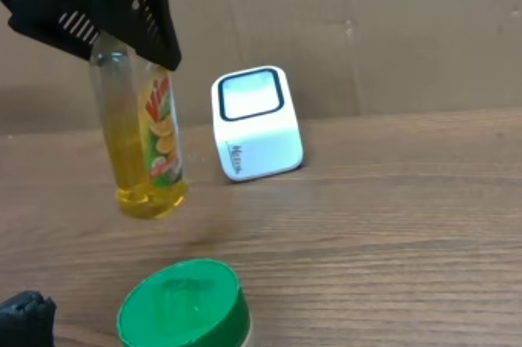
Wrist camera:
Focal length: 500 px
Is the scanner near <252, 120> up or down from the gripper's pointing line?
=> down
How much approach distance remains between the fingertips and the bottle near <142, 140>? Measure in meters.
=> about 0.239m
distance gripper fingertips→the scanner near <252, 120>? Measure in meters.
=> about 0.449m
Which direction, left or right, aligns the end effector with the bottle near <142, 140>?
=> left
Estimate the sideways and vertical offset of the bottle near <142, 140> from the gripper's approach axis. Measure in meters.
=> left 0.122m, down 0.074m
